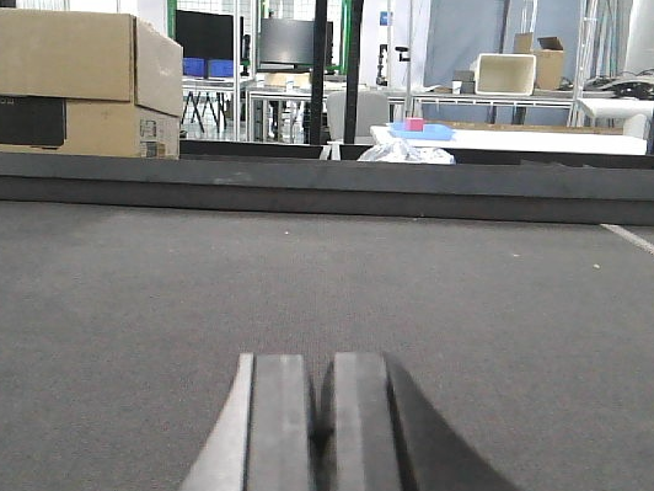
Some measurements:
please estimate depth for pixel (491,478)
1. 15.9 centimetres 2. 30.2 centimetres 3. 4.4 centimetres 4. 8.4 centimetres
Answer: 4.
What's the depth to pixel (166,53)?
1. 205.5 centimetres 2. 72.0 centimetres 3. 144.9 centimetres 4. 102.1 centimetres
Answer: 4.
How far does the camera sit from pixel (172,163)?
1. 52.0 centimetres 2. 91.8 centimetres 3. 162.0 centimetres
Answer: 2.
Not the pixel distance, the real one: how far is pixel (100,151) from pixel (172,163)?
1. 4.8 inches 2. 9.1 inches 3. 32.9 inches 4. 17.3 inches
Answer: 1.
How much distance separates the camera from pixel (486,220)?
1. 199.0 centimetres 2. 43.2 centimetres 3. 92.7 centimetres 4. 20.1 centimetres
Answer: 3.
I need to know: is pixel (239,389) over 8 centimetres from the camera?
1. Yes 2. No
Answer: 1.
